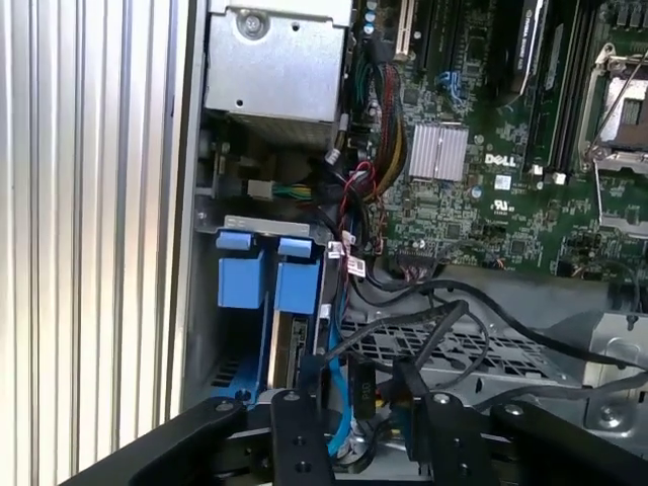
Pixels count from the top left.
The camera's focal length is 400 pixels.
Operator: I need to know which of the spot at (53, 396) and the spot at (303, 268) is farther from the camera.
Robot: spot at (53, 396)
Operator: Which sits in front relative to the camera, the spot at (234, 147) or the spot at (546, 152)?
Robot: spot at (234, 147)
Operator: Please tell me the depth of the spot at (551, 293) as seen from the camera. Answer in mm.
Robot: 368
Operator: Where along the depth axis is the spot at (300, 156), counting from the camera in mm?
Robot: 338
Operator: Along the viewing direction, how far away is the spot at (393, 255) in mm?
Robot: 349
Operator: Judging from the image, how far is the spot at (300, 156) from the spot at (551, 293) in mm?
Robot: 261
